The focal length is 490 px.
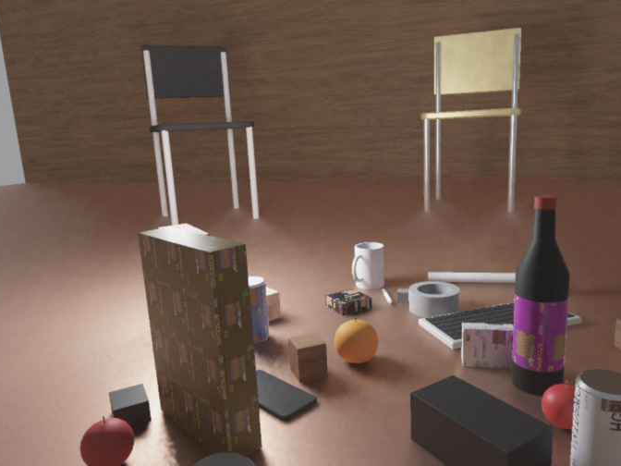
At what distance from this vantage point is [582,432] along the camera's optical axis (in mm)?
546

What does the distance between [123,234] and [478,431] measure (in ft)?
6.321

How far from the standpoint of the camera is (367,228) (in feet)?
6.648

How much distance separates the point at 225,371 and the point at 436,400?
26.7 centimetres

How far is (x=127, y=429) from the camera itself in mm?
646

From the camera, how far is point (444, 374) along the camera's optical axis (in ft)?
2.710

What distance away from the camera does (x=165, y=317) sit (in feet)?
2.285

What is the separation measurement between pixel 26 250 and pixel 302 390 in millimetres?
1626

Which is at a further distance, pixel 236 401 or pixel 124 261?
pixel 124 261

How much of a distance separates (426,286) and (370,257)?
0.580 ft

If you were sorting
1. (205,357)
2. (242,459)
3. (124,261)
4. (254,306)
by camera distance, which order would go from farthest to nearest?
(124,261) → (254,306) → (205,357) → (242,459)

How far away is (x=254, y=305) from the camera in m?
0.972

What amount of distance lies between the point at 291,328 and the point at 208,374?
43.2cm

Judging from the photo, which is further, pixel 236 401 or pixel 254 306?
pixel 254 306

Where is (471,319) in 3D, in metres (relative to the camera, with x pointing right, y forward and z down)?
(0.331, 1.002, 0.178)

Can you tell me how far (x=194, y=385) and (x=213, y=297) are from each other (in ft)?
0.515

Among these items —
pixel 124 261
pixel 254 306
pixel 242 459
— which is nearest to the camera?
pixel 242 459

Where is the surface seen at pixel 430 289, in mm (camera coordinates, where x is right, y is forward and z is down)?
(280, 1146, 133)

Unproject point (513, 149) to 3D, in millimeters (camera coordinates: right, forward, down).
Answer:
(897, 2154, -369)

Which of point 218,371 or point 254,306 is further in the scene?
point 254,306

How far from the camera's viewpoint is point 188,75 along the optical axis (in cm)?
254.2

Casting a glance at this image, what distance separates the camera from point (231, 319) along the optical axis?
0.607m

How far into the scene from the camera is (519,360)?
2.474 feet
